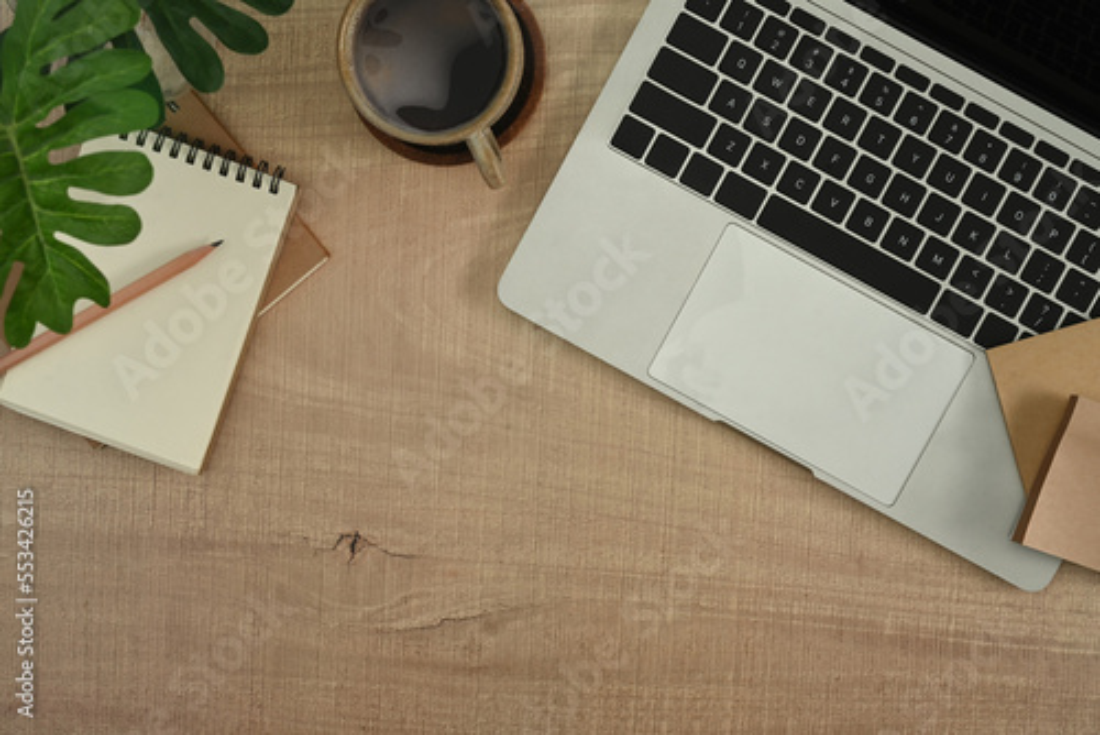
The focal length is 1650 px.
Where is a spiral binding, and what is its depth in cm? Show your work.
Position in the image: (210, 157)
Endpoints: (124, 133), (280, 181)
Span in pixels = √((280 - 124)² + (181 - 133)²) = 163 px
Physical span ≈ 8.0 cm
Depth = focal length × physical span / span in pixels = 1650 × 8.0 / 163 = 81.0 cm
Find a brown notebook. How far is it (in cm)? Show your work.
Position in the image: (300, 232)
Endpoints: (183, 95), (304, 278)
Span in pixels = √((304 - 183)² + (278 - 95)²) = 219 px
Physical span ≈ 10.8 cm
Depth = focal length × physical span / span in pixels = 1650 × 10.8 / 219 = 81.4 cm
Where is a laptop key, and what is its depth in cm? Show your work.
Position in the image: (848, 254)
Endpoints: (764, 207), (933, 300)
Span in pixels = √((933 - 764)² + (300 - 207)²) = 193 px
Physical span ≈ 9.1 cm
Depth = focal length × physical span / span in pixels = 1650 × 9.1 / 193 = 77.8 cm
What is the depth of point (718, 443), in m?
0.808
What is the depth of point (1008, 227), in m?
0.775
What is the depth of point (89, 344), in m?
0.806
